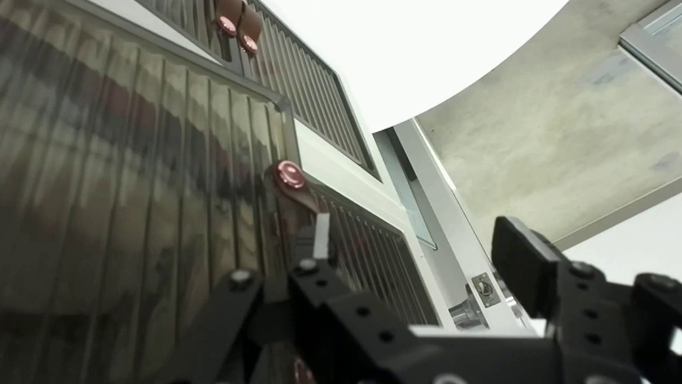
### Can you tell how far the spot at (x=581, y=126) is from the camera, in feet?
approximately 7.0 feet

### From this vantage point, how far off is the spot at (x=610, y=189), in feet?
approximately 8.9 feet

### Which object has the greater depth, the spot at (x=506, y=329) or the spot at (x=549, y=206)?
the spot at (x=549, y=206)

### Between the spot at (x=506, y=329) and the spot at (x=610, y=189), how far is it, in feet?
approximately 8.4 feet

